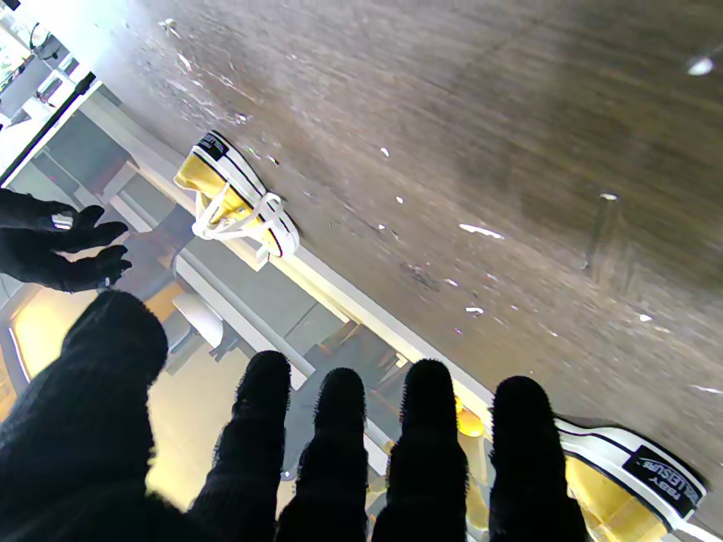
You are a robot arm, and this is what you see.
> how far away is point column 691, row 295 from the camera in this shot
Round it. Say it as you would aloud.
thirteen centimetres
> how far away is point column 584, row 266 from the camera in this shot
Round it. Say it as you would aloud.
fifteen centimetres
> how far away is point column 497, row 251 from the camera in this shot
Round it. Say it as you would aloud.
nineteen centimetres
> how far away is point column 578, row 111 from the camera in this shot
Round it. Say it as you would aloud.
ten centimetres
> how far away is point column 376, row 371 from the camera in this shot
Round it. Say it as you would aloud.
fifty-eight centimetres
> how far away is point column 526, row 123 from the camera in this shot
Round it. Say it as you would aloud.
twelve centimetres
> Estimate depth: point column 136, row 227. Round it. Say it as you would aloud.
eighty-one centimetres
